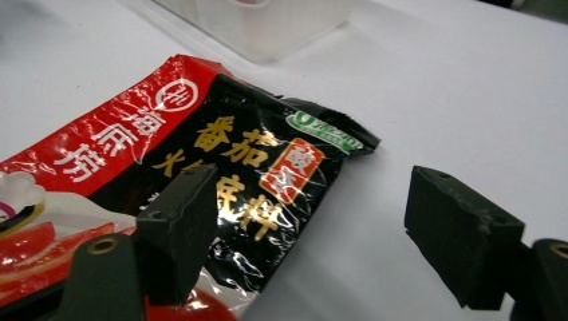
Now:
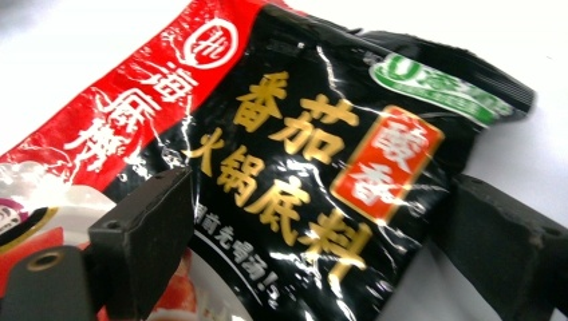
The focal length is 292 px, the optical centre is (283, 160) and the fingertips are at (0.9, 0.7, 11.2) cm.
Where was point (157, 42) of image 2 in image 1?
[134, 91]
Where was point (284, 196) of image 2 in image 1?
[227, 187]
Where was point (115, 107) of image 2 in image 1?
[101, 137]
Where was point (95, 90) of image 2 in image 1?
[83, 123]
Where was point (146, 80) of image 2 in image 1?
[126, 118]
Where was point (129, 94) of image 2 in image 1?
[113, 127]
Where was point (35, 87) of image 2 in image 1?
out of view
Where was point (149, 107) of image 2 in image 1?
[129, 138]
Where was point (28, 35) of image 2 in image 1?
out of view
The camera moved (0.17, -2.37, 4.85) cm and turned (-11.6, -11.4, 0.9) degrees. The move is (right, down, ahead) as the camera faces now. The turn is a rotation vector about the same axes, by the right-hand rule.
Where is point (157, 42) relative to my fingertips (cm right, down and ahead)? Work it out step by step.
Same point in image 1: (134, 91)
Lens distortion: small
Corrected for the turn = (134, 91) rotated by (11.6, 11.4, -0.9) degrees = (193, 35)
Shift in x = 193 − 157 = 36 px
Pixels from centre = 193 − 283 = -90 px
Depth = (focal length × move right − pixels from centre × move ahead) / shift = (292 × 0.17 − (-90) × 4.85) / 36 = (49.64 − (-436.5)) / 36 = 486.14 / 36 = 13.5 cm
Right of the camera = (x − centre x) × depth / focal length = (157 − 283) × 13.5 / 292 = -5.8 cm
Down from the camera = (y − centre y) × depth / focal length = (42 − 160) × 13.5 / 292 = -5.5 cm
Offset = (right, down, depth) − fingertips = (-5.8, -5.5, 13.5) − (0.9, 0.7, 11.2) = (-6.7, -6.2, 2.3) cm
Between the fingers? no
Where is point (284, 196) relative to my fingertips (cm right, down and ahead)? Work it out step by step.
Same point in image 1: (227, 187)
Lens distortion: small
Corrected for the turn = (227, 187) rotated by (11.6, 11.4, -0.9) degrees = (286, 128)
Shift in y = 128 − 196 = -68 px
Pixels from centre = 128 − 160 = -32 px
Depth = (focal length × move down − pixels from centre × move ahead) / shift = (292 × (-2.37) − (-32) × 4.85) / (-68) = (-692.04 − (-155.2)) / (-68) = -536.84 / (-68) = 7.9 cm
Right of the camera = (x − centre x) × depth / focal length = (284 − 283) × 7.9 / 292 = 0.0 cm
Down from the camera = (y − centre y) × depth / focal length = (196 − 160) × 7.9 / 292 = 1.0 cm
Offset = (right, down, depth) − fingertips = (0.0, 1.0, 7.9) − (0.9, 0.7, 11.2) = (-0.9, 0.3, -3.3) cm
Between the fingers? maybe
